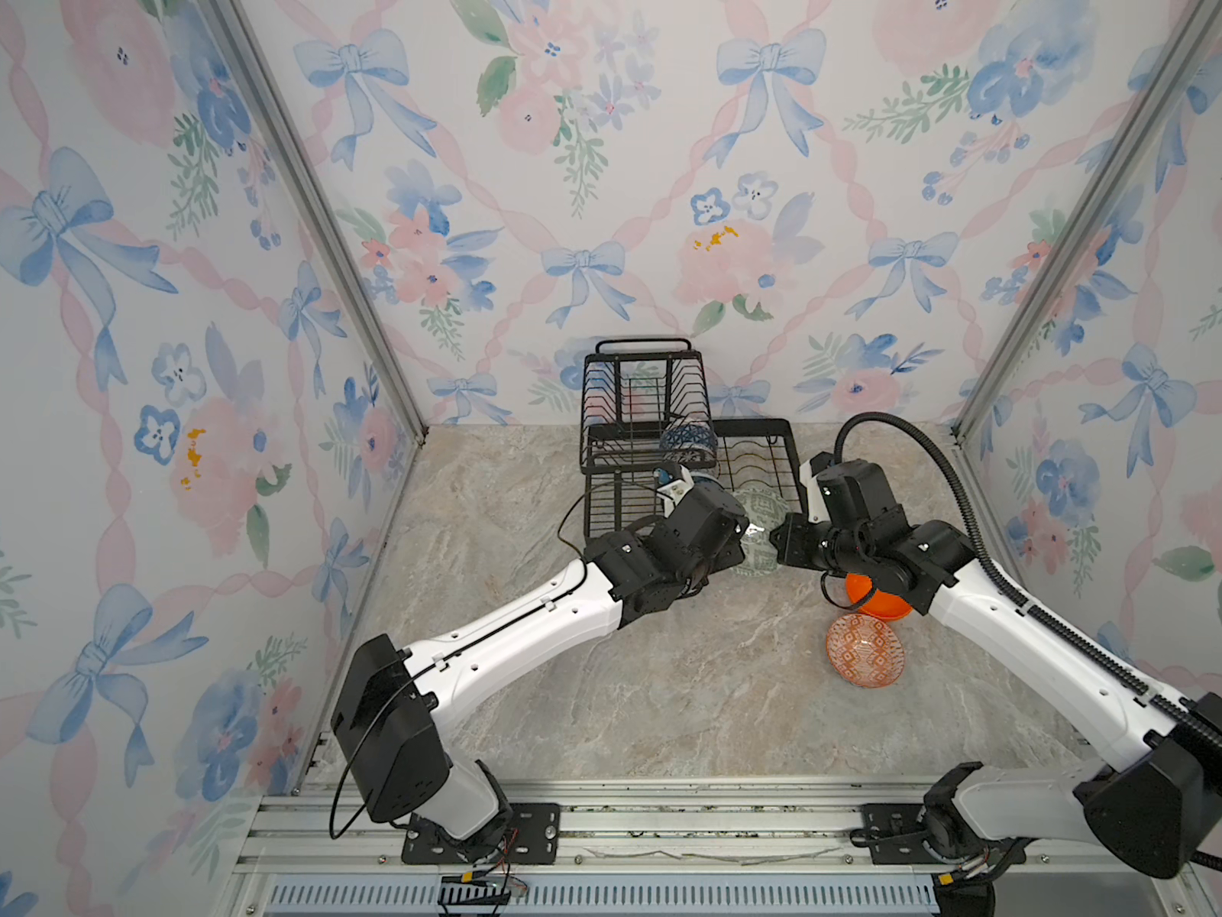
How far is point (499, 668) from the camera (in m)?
0.45
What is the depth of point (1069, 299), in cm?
94.7
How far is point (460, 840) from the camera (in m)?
0.63
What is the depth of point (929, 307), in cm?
103.9
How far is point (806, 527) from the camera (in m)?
0.70
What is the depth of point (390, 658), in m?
0.44
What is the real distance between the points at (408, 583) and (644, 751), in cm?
49.9
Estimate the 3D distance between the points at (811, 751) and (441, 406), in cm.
96.6
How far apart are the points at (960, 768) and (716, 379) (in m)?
0.78
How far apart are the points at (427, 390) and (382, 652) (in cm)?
85.4
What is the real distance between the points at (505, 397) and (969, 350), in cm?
93.5
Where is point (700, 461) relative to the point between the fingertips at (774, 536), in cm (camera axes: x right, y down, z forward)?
-9.9, -10.7, 4.7
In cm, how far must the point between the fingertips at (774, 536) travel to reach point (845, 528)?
19.5
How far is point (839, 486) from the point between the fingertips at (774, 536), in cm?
21.7
